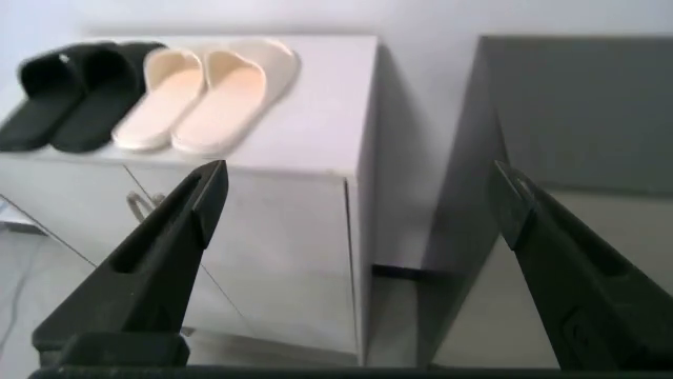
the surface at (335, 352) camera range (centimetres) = 86.3
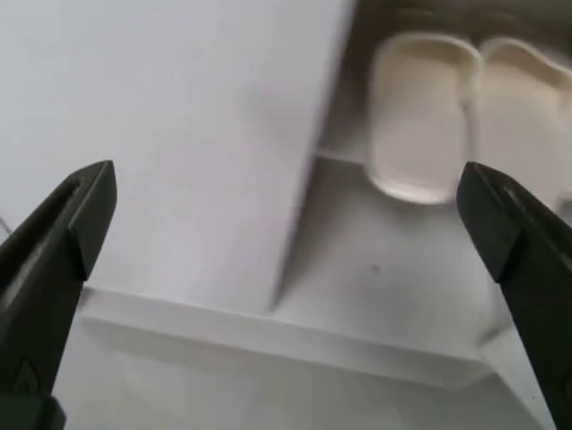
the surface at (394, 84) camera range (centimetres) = 39.3
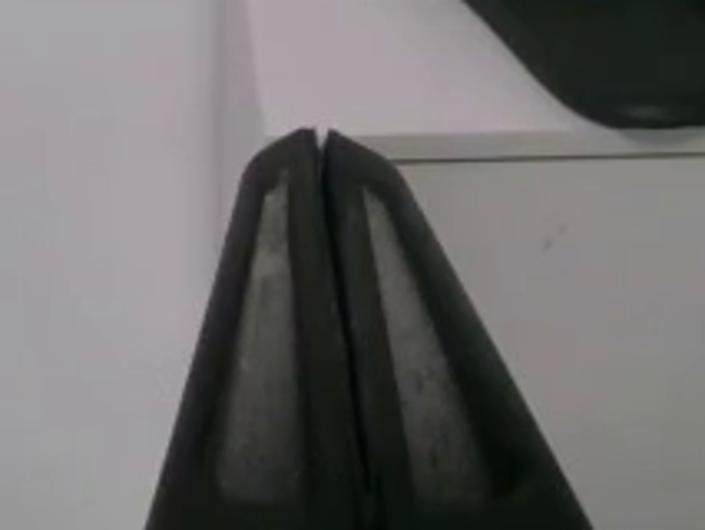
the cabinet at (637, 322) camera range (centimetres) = 37.3
